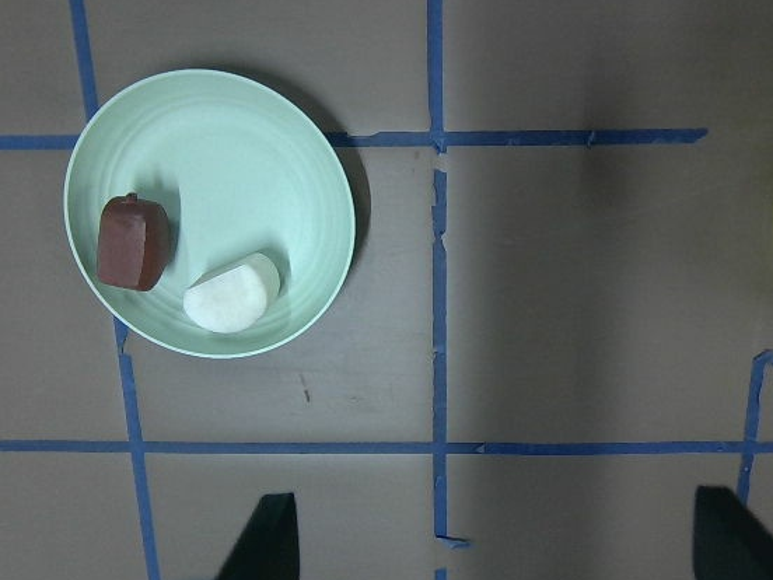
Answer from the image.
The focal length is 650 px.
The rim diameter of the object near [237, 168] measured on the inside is 18.8 cm.
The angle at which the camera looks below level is 73 deg.
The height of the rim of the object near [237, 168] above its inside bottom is 2.3 cm.
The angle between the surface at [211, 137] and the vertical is 88 deg.
